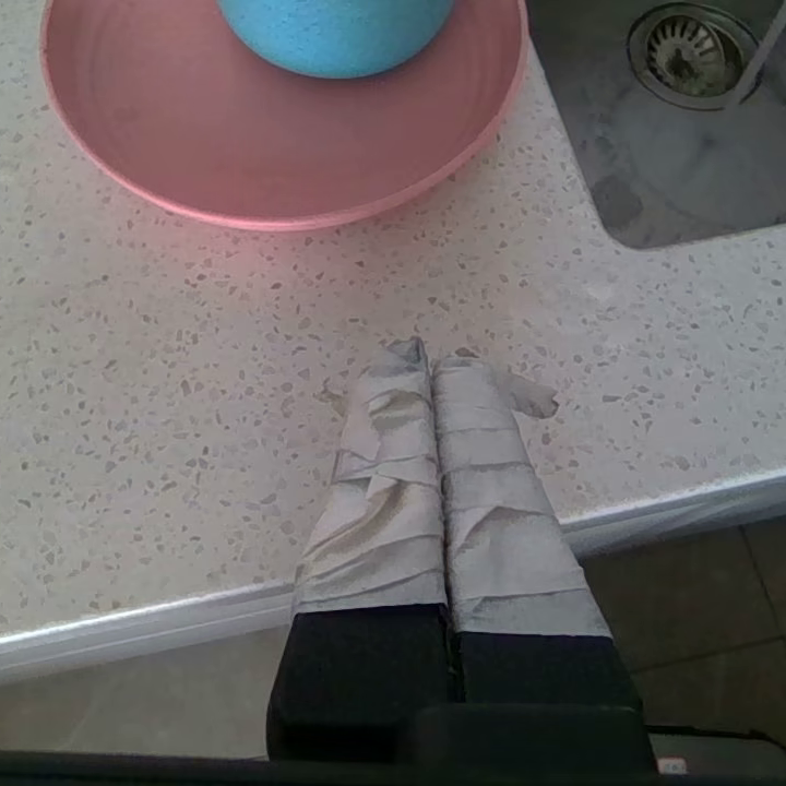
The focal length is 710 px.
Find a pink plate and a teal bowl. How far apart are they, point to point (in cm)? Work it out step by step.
Pink plate: pixel (260, 149), depth ≈ 29.0 cm
Teal bowl: pixel (337, 39), depth ≈ 27.7 cm
Gap across the image ≈ 5.0 cm
Depth gap = 29.0 - 27.7 = 1.3 cm
Total distance = √(gap across the image² + depth gap²) = √(5.0² + 1.3²) = 5.2 cm
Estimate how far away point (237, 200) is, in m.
0.272
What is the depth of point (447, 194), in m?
0.290
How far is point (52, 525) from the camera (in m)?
0.249
